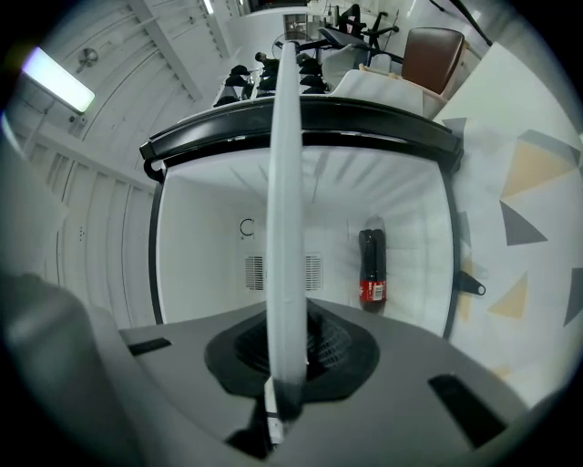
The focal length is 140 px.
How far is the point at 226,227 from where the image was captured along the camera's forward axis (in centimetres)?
30.9

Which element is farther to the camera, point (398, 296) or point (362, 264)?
point (362, 264)

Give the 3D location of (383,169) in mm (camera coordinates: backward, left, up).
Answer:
(-163, -124, 90)

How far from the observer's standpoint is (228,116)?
0.373 ft

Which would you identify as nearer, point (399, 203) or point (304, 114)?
point (304, 114)

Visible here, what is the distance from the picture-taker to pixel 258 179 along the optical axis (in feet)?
0.641

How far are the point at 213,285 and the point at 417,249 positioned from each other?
1.274ft

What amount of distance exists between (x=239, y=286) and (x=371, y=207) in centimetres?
38.1

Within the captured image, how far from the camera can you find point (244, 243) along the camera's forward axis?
1.114ft

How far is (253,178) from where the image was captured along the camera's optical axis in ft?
0.631

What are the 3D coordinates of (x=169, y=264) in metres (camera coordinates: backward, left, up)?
(-0.156, 0.179, -0.044)

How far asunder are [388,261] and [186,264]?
39.2 centimetres

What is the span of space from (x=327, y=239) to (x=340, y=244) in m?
0.035

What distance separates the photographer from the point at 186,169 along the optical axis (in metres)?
0.150

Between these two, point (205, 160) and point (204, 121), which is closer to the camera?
point (204, 121)

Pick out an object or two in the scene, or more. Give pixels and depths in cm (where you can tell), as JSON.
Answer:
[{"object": "bottle", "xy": [372, 266], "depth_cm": 27.4}, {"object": "shelf", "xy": [284, 183]}]

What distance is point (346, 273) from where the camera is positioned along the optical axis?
1.061 ft

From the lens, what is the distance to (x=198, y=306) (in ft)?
0.637
